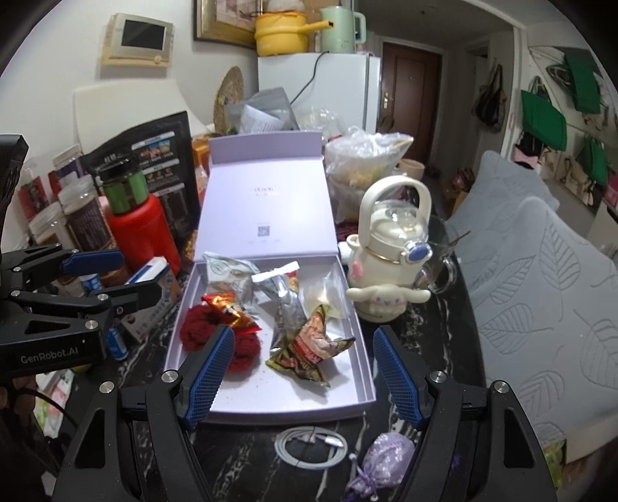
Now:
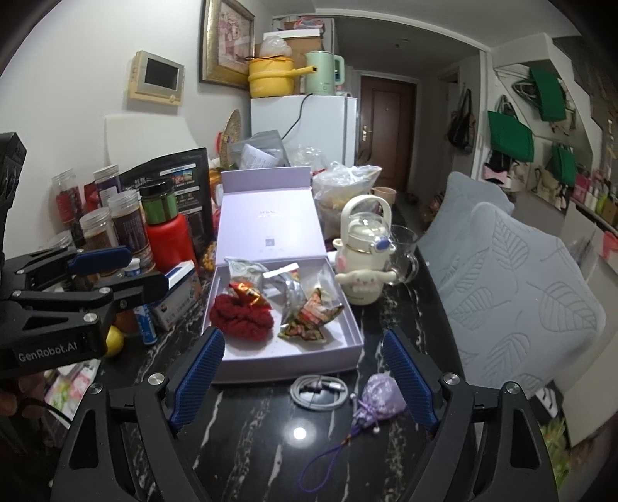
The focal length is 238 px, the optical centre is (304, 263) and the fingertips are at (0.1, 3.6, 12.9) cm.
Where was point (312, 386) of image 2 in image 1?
[303, 440]
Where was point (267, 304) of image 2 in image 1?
[251, 324]
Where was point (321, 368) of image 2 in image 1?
[317, 419]
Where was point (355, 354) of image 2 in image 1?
[363, 407]
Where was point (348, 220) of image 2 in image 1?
[370, 211]
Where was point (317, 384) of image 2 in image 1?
[309, 438]
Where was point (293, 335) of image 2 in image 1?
[285, 368]
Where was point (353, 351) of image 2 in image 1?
[362, 405]
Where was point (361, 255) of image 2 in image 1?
[385, 264]
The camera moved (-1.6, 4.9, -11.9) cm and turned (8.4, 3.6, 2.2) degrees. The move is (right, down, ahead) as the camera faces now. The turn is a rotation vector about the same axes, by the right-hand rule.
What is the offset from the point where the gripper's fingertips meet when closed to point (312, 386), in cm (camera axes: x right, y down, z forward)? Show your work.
In image 1: (303, 440)
Lens distortion: too large to triangulate
Depth ~ 29.1 cm
Right of the camera ~ 1.1 cm
Down from the camera ~ 16.6 cm
From the fingertips = (right, down, depth) - fingertips = (1.1, 16.6, 29.1) - (0.1, 3.6, 12.9) = (1.0, 13.0, 16.2) cm
Between the fingers? no
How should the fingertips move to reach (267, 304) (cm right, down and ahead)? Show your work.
In image 1: (251, 324)
Lens distortion: small
With the camera's turn undone = (251, 324) rotated by (-8.4, -3.6, -2.2) degrees = (235, 367)
Shift in y = 367 - 304 = 63 px
Pixels from centre = 367 - 263 = 104 px
Depth = (focal length * move down - pixels from centre * move ahead) / shift = (238 * 4.9 - 104 * (-11.9)) / 63 = (1166.2 - (-1237.6)) / 63 = 2403.8 / 63 = 38.2 cm
Right of the camera ~ -6.1 cm
Down from the camera ~ 6.7 cm
From the fingertips = (right, down, depth) - fingertips = (-6.1, 6.7, 38.2) - (0.1, 3.6, 12.9) = (-6.2, 3.1, 25.3) cm
Between the fingers? no
